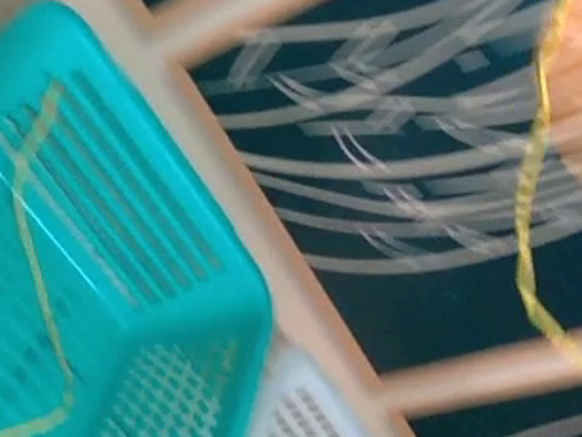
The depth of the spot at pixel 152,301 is 0.53 m.
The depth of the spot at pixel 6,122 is 0.45 m.
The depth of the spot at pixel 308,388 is 0.56 m.
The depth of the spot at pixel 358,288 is 0.59 m.
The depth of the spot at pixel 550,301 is 0.56 m.
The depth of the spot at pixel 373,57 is 0.48 m.
